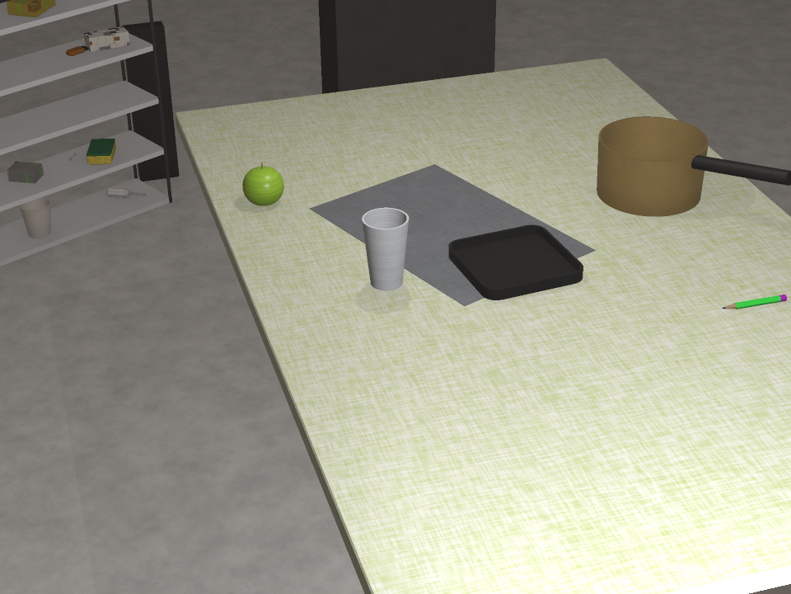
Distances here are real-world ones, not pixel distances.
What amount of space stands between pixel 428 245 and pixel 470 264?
8.9cm

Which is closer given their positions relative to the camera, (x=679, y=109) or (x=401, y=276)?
(x=401, y=276)

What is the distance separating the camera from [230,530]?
2.500 m

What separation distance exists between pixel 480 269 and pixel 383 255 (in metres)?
0.161

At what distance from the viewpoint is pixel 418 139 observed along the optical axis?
8.054 feet

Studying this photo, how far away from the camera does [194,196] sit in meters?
3.617

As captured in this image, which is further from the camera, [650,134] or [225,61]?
[225,61]

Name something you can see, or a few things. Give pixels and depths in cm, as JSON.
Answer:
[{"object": "pencil", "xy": [757, 302], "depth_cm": 196.3}, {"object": "cup", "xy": [386, 246], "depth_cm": 197.2}]

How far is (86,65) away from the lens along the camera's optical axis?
327.1cm

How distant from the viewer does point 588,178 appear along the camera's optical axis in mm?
2317

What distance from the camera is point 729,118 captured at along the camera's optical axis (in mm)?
3994

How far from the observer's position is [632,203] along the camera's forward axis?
2197 mm

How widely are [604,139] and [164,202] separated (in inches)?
63.01

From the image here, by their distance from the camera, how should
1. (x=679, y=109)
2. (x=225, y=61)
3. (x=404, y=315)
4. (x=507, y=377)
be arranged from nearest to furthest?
(x=507, y=377)
(x=404, y=315)
(x=679, y=109)
(x=225, y=61)

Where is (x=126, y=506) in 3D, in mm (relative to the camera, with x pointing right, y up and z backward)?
(-485, -378, -2558)

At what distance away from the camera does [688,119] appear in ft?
13.099

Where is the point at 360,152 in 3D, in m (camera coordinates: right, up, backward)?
(-0.060, 0.246, -2.415)

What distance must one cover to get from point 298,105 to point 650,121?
66.3cm
